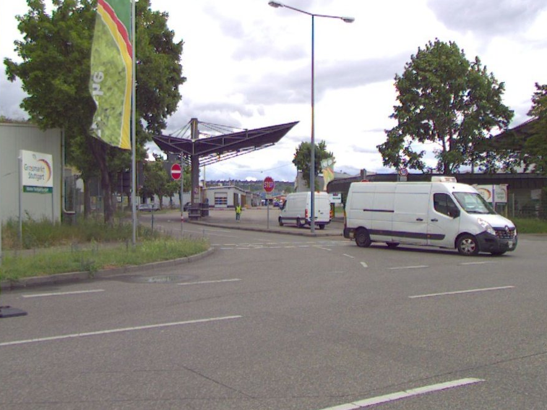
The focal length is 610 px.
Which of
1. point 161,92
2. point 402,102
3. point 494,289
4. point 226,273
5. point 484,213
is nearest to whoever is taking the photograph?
point 494,289

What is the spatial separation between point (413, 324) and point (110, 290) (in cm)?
500

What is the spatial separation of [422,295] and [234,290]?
3006mm

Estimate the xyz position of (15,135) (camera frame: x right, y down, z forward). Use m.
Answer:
(-10.20, -2.62, 22.98)

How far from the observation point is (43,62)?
21485 mm

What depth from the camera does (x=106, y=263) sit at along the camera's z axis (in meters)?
13.3

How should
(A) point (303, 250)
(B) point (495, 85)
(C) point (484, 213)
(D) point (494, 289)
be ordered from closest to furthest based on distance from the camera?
(D) point (494, 289)
(A) point (303, 250)
(C) point (484, 213)
(B) point (495, 85)

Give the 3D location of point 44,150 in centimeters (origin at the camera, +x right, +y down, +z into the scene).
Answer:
(-792, -181, 2028)

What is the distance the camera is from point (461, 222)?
2072cm

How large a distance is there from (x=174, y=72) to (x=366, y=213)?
9.37m

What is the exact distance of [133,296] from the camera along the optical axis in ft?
30.7

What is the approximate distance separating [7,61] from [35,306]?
52.1 ft

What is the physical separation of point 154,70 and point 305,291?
1472 centimetres

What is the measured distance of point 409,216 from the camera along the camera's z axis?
22.2 m

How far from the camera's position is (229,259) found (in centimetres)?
1533

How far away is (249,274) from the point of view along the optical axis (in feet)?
41.0

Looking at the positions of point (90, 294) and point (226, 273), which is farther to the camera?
point (226, 273)

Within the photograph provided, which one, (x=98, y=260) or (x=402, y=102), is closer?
(x=98, y=260)

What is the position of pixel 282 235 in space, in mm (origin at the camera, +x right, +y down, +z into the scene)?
(328, 1231, 26098)

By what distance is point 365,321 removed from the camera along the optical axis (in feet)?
25.6

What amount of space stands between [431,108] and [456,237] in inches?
1134

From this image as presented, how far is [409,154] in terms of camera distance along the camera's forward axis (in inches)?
1852
